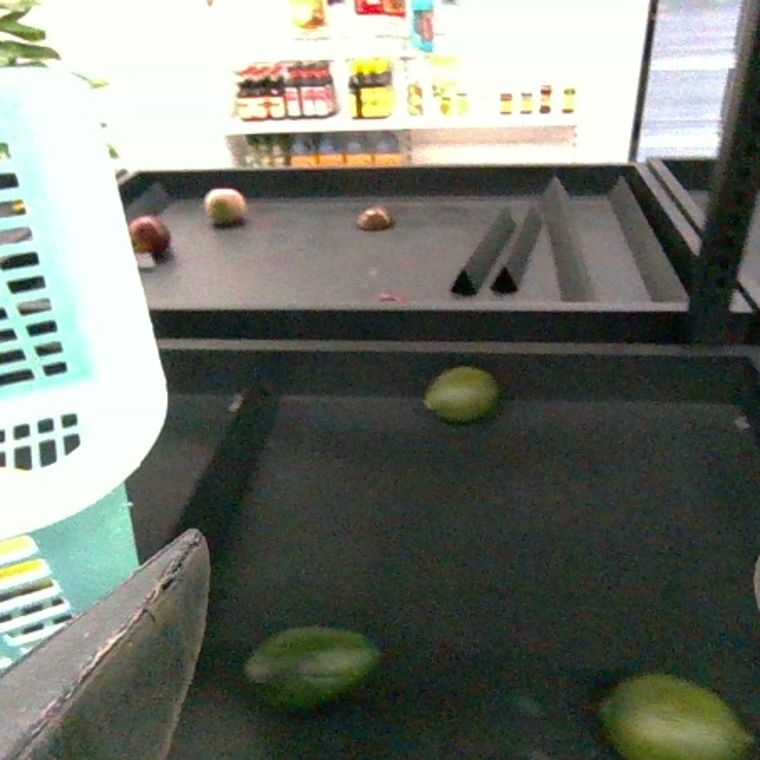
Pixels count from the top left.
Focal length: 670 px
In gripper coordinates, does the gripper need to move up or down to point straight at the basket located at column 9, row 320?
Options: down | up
down
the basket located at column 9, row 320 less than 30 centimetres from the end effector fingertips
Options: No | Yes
No
